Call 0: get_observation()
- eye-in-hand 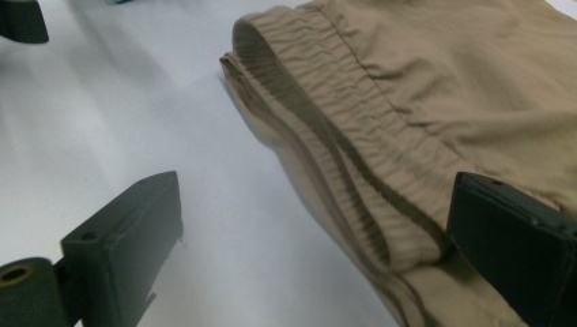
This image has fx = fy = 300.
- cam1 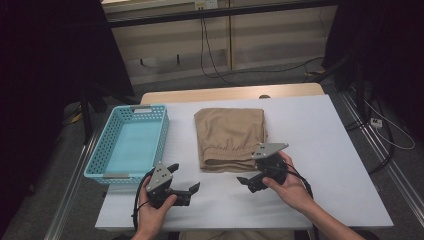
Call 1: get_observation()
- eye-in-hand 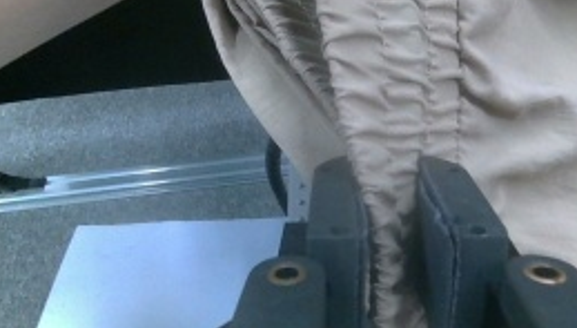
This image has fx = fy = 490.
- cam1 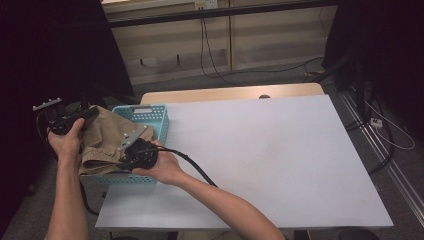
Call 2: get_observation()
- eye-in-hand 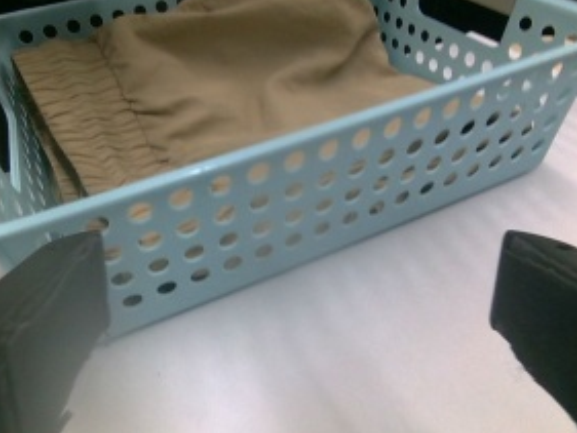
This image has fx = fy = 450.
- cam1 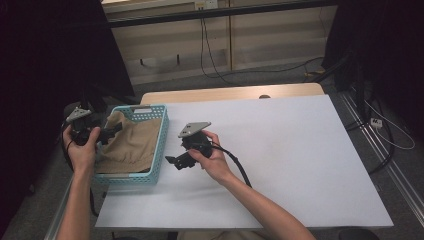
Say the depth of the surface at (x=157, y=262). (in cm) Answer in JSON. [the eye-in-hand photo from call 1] {"estimate_cm": 23.5}
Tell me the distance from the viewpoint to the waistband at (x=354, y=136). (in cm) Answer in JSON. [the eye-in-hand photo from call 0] {"estimate_cm": 14.8}
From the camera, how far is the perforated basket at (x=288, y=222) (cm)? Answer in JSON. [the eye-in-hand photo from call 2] {"estimate_cm": 19.6}
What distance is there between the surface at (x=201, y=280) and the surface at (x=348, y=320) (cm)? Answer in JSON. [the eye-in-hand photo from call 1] {"estimate_cm": 16.3}
